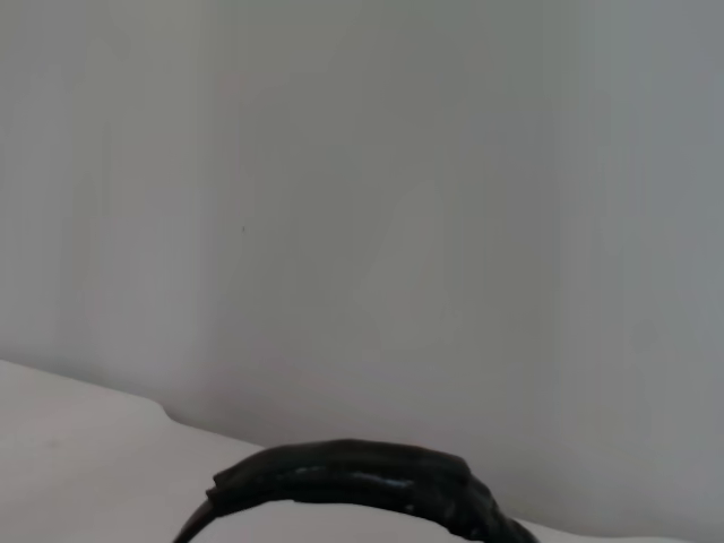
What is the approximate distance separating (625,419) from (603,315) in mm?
63

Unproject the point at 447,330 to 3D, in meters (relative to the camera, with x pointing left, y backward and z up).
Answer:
(-0.051, -0.446, -0.038)

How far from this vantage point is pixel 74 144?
57.4 cm

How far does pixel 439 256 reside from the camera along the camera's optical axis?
1.438ft

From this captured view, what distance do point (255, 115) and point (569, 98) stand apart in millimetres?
218

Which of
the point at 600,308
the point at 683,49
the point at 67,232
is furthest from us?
the point at 67,232

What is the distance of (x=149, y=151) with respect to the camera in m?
0.537

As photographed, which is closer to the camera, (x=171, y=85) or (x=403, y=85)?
(x=403, y=85)

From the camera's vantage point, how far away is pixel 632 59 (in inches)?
14.35

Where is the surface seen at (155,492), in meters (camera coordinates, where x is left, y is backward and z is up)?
(0.132, -0.425, -0.135)

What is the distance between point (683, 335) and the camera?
0.380 m

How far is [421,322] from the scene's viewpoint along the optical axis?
17.86 inches

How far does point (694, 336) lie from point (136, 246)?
41.7 cm

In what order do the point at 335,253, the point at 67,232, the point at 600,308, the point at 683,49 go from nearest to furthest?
1. the point at 683,49
2. the point at 600,308
3. the point at 335,253
4. the point at 67,232

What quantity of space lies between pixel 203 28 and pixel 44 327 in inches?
12.74

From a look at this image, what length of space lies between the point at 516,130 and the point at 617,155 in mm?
58

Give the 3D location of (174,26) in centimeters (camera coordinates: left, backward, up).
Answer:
(14.2, -50.3, 18.0)

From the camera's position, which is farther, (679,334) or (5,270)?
(5,270)

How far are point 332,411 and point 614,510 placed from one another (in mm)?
198

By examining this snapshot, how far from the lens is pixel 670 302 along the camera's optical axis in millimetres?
380

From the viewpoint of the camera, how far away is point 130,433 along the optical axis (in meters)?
0.505

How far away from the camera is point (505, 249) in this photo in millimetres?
417

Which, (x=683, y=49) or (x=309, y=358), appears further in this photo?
(x=309, y=358)
